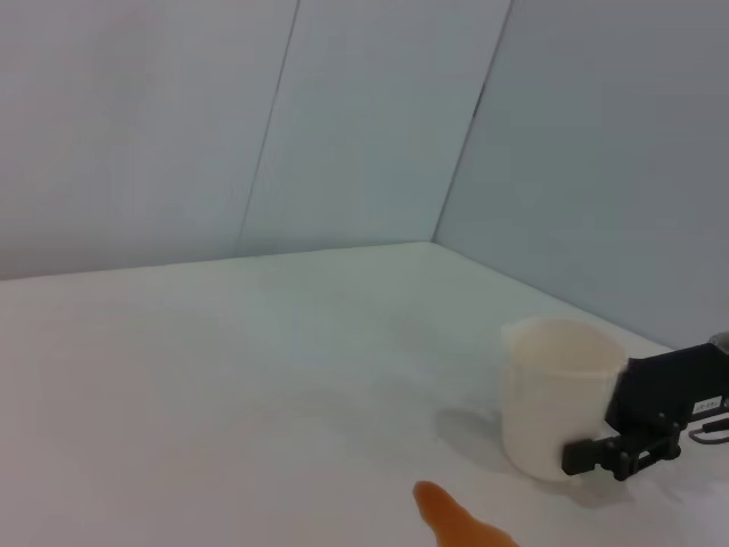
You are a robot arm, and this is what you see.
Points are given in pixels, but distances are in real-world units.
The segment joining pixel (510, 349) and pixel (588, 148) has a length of fifty-one centimetres.
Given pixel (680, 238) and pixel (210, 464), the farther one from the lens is pixel (680, 238).
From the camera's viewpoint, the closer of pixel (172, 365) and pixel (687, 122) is pixel (172, 365).
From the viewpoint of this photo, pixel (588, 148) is eighty-five centimetres away.
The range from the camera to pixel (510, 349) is forty-two centimetres.
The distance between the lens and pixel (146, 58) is forty-nine centimetres.
